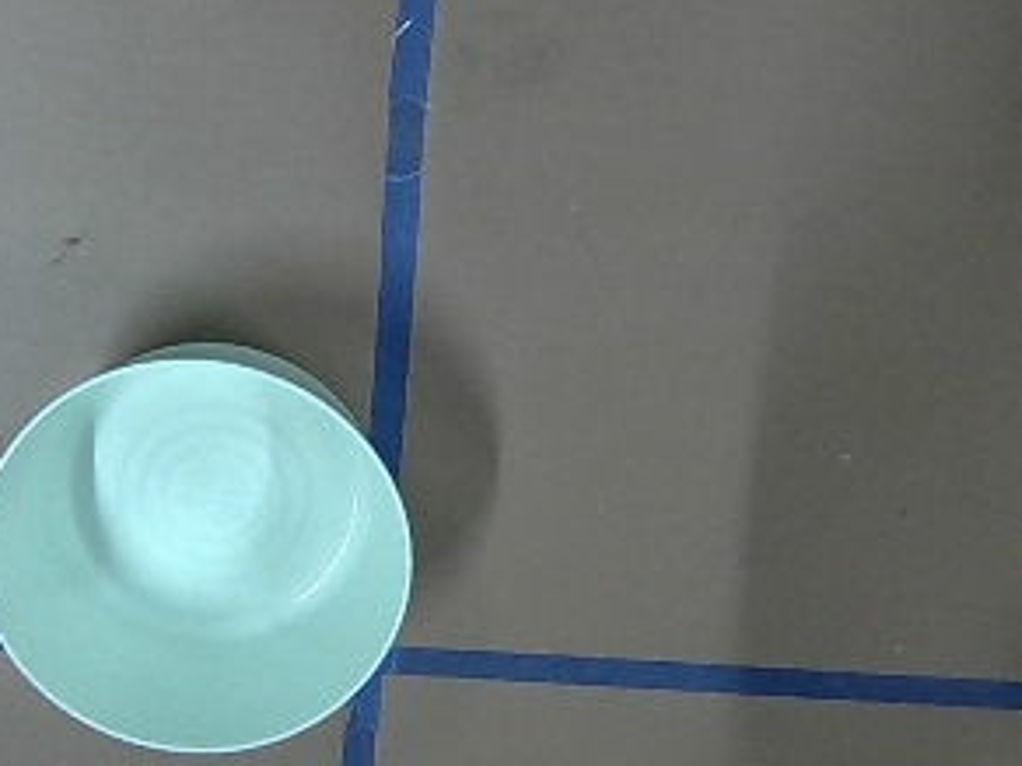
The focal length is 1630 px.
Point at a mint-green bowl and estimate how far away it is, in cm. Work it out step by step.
Pixel: (194, 547)
Edges: (102, 372), (285, 738)
Size in the image = √((285 − 102)² + (738 − 372)²) = 409 px
True size ≈ 11.6 cm
Depth = focal length × true size / size in the image = 1630 × 11.6 / 409 = 46.2 cm
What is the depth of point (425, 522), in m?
0.489
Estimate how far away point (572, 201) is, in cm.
46.3
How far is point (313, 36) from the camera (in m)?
0.449
